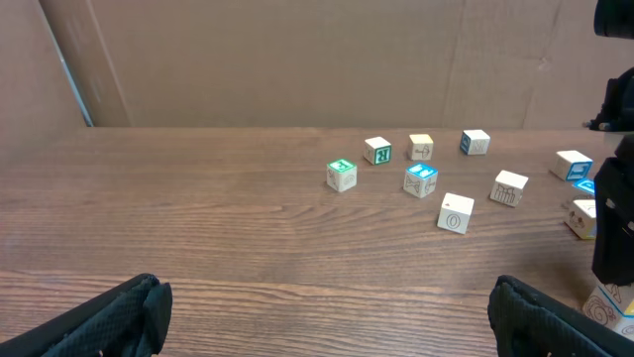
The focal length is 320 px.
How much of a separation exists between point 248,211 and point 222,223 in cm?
3.4

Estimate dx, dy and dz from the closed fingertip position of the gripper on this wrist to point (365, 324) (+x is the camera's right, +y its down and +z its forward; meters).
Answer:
(0.039, 0.086, 0.168)

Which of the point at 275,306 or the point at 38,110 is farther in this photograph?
the point at 38,110

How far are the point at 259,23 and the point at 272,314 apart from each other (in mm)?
469

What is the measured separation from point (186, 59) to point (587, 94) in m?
0.708

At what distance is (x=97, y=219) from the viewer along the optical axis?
394 millimetres

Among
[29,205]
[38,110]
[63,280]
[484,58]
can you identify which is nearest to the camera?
[63,280]

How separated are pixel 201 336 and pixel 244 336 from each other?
35 mm

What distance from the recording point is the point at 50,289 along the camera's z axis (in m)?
0.304

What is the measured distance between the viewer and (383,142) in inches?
18.81

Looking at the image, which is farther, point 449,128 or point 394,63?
point 449,128

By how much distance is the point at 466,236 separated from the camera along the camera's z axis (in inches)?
13.62

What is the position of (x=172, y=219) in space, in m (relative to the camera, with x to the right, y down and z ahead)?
(-0.177, 0.049, 0.389)

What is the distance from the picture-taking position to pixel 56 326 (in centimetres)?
6.2

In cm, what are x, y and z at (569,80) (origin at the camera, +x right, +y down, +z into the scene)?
(42.1, -16.6, 53.4)

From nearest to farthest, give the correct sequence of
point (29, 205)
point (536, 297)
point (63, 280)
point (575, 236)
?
point (536, 297) < point (63, 280) < point (575, 236) < point (29, 205)

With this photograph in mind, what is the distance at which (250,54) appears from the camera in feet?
1.876

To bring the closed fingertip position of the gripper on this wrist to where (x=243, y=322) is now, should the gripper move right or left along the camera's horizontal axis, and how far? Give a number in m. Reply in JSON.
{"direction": "left", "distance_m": 0.062}

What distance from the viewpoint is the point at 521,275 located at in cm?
29.7

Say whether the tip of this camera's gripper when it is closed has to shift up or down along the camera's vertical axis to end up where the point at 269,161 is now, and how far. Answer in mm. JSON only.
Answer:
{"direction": "up", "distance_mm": 62}

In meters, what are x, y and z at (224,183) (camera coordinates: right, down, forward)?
(-0.134, 0.006, 0.457)

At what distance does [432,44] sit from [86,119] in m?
0.713

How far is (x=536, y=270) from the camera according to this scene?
0.990ft

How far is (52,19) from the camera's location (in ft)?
1.922

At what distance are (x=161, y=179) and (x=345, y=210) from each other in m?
0.276

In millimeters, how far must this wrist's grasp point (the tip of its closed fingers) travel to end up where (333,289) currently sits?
211

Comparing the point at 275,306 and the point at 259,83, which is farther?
the point at 259,83
